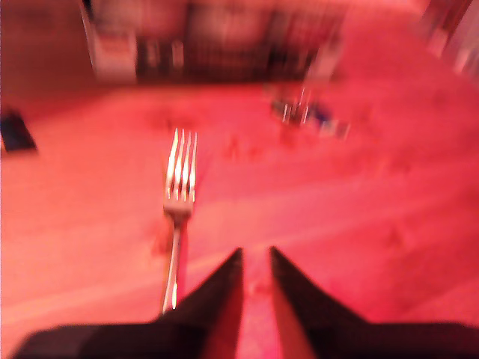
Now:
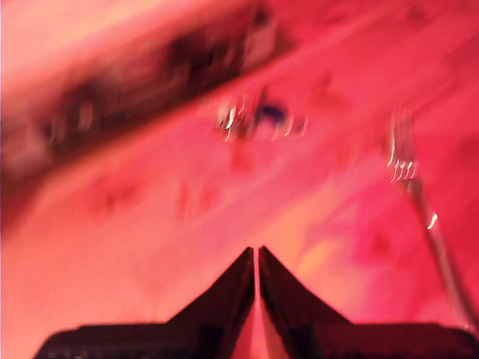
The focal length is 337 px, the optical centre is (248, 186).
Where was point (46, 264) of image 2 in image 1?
[99, 150]
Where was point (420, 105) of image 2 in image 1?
[440, 154]
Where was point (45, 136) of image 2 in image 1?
[137, 54]
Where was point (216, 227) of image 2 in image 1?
[256, 177]
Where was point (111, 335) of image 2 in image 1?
on the gripper
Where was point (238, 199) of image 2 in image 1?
[279, 163]
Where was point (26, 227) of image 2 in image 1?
[89, 118]
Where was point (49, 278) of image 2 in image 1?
[97, 161]
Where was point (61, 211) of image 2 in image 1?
[125, 118]
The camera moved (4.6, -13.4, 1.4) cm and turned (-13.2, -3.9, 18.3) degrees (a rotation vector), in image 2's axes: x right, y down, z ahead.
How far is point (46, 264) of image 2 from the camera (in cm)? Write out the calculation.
Match in image 1: (99, 150)
Lens distortion: small
Corrected for the turn = (99, 150) rotated by (13.2, 3.9, -18.3) degrees = (105, 118)
Disparity in y = 118 - 264 = -146 px
Pixels from centre = 118 - 186 = -68 px
Depth = (focal length * move down - pixels from centre * move ahead) / disparity = (337 * (-13.4) - (-68) * 1.4) / (-146) = (-4515.8 - (-95.2)) / (-146) = -4420.6 / (-146) = 30.3 cm
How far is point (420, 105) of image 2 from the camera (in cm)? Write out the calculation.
Match in image 1: (440, 154)
Lens distortion: small
Corrected for the turn = (440, 154) rotated by (13.2, 3.9, -18.3) degrees = (452, -1)
Disparity in y = -1 - 105 = -106 px
Pixels from centre = -1 - 186 = -187 px
Depth = (focal length * move down - pixels from centre * move ahead) / disparity = (337 * (-13.4) - (-187) * 1.4) / (-106) = (-4515.8 - (-261.8)) / (-106) = -4254 / (-106) = 40.1 cm
